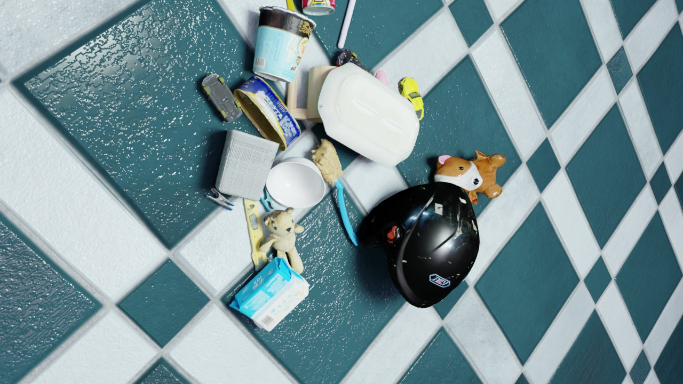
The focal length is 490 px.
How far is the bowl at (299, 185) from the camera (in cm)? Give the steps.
Endpoints: (265, 183), (325, 183)
Physical span: about 12.0 cm
Span in the image = 325 - 265 = 60 px
Depth = focal length * physical span / span in the image = 490 * 12.0 / 60 = 98.0 cm
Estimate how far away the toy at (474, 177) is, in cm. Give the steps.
Endpoints: (436, 162), (505, 161)
Physical span: about 17.1 cm
Span in the image = sqrt((505 - 436)^2 + (162 - 161)^2) = 69 px
Depth = focal length * physical span / span in the image = 490 * 17.1 / 69 = 121.4 cm
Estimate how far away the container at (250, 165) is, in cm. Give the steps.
Endpoints: (253, 135), (238, 196)
Physical span: about 11.7 cm
Span in the image = sqrt((253 - 238)^2 + (196 - 135)^2) = 63 px
Depth = focal length * physical span / span in the image = 490 * 11.7 / 63 = 91.0 cm
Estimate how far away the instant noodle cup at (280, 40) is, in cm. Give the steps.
Endpoints: (291, 10), (268, 79)
Physical span: about 13.8 cm
Span in the image = sqrt((291 - 268)^2 + (79 - 10)^2) = 73 px
Depth = focal length * physical span / span in the image = 490 * 13.8 / 73 = 92.6 cm
